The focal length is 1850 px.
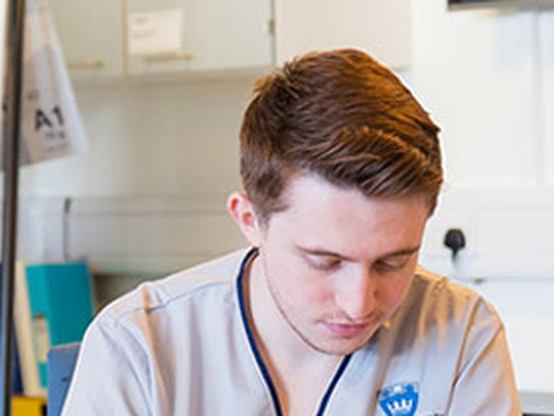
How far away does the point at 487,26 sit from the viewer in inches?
143

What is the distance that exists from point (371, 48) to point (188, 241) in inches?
25.6

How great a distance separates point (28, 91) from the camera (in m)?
3.41

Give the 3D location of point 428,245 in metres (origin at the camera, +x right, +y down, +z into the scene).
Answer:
(0.30, 0.07, 3.65)

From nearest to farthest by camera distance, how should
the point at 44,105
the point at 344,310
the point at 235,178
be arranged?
the point at 344,310 < the point at 44,105 < the point at 235,178

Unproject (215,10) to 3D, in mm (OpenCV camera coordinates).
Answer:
(-123, -397, 3741)

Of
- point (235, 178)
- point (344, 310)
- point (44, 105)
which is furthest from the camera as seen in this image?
point (235, 178)

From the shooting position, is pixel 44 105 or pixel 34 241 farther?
pixel 34 241

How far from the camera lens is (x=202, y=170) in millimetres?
4077

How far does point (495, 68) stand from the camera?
363 centimetres

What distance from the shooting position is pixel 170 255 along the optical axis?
408cm

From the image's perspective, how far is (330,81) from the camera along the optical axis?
1.72 meters

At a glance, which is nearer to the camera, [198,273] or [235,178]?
[198,273]

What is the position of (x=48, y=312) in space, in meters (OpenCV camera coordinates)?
(-0.50, 0.23, 4.04)

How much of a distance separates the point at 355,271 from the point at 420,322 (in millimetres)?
226

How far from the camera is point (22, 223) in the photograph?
14.4ft

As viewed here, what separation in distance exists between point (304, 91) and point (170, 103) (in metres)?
2.44

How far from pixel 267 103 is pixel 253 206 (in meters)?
0.10

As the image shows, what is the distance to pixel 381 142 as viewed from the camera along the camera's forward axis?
1667 millimetres

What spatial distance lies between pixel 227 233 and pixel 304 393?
6.97 feet

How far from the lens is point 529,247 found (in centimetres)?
352

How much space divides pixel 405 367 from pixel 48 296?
2265 millimetres

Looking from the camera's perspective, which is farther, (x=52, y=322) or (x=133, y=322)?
(x=52, y=322)
